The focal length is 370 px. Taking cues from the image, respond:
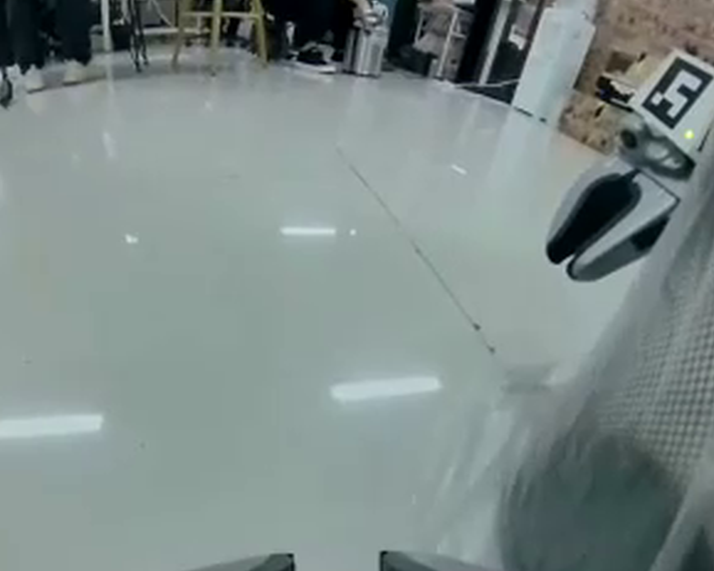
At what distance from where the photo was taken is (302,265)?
39.2cm

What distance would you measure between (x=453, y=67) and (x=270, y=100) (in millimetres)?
3251

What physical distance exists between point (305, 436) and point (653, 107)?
0.36m

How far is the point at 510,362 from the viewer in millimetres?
328

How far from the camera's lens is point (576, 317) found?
42.2 cm

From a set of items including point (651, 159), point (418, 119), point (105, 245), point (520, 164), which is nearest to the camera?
point (651, 159)

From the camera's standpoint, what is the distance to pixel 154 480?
18.4 centimetres

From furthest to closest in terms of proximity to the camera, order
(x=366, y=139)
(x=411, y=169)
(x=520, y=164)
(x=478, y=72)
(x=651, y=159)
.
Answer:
(x=478, y=72), (x=520, y=164), (x=366, y=139), (x=411, y=169), (x=651, y=159)

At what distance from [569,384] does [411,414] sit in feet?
0.57

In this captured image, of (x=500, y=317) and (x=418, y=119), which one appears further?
(x=418, y=119)

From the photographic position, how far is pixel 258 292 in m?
0.34

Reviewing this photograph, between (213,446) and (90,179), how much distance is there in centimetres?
52.1

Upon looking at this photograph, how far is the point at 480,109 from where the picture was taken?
2077 mm

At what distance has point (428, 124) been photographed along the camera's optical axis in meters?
1.23

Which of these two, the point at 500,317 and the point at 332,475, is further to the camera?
the point at 500,317

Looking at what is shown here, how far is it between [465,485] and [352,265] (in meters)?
0.26

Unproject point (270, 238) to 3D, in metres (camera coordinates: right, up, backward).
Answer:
(-0.098, 0.055, -0.428)

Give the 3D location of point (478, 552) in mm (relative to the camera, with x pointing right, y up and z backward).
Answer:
(76, -157, -180)

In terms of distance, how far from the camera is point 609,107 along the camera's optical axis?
2106 mm

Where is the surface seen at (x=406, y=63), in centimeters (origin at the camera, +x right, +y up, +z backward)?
(52.4, 241.1, -390.8)

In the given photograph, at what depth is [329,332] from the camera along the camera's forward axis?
316mm

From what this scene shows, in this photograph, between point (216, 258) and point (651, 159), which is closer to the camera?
point (651, 159)

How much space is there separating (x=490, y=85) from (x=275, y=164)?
3.35m
